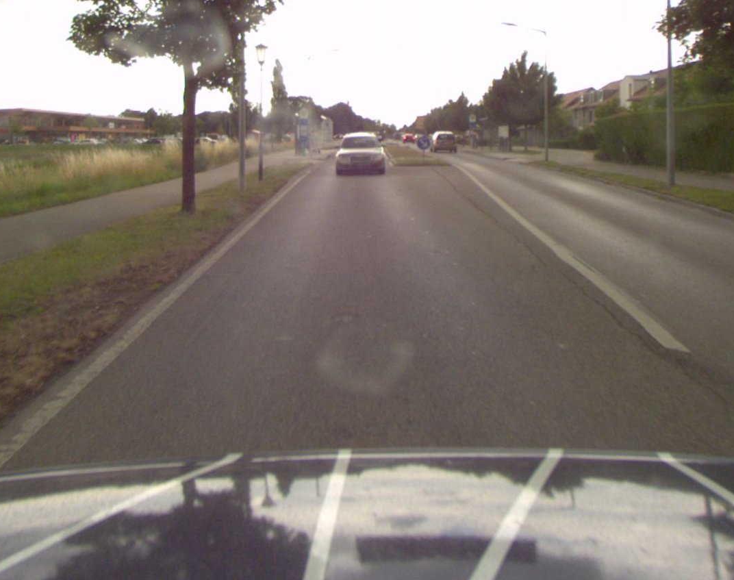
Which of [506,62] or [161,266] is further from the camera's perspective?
[506,62]

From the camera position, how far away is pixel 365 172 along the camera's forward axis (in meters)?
23.5

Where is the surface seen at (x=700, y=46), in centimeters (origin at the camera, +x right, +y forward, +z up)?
(676, 1214, 487)

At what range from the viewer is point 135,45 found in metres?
9.84

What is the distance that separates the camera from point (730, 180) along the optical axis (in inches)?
712

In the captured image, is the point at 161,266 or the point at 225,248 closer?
the point at 161,266

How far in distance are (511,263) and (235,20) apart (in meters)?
6.27

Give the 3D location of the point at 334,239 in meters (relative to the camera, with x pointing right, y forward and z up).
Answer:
(-0.53, 9.59, 0.78)

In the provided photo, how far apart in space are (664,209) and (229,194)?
1033cm

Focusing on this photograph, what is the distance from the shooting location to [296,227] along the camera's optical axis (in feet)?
35.7

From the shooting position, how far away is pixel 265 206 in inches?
541

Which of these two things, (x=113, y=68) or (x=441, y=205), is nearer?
(x=113, y=68)

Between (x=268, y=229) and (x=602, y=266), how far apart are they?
18.1ft

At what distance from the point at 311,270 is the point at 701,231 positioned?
22.4 ft

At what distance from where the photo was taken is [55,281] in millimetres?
7111

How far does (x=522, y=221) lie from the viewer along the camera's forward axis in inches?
437

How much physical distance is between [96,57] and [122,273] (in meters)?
5.26

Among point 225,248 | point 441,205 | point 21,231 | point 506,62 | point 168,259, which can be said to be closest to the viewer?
point 168,259

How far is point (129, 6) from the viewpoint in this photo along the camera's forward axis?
11139 mm

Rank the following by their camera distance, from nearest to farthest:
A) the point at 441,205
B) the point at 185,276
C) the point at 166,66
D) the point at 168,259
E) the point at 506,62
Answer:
the point at 185,276, the point at 168,259, the point at 166,66, the point at 441,205, the point at 506,62

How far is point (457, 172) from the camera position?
23260 millimetres

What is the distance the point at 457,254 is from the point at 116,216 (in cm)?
792

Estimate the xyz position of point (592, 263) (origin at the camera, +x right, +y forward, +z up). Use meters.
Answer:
(2.67, 7.70, 0.34)
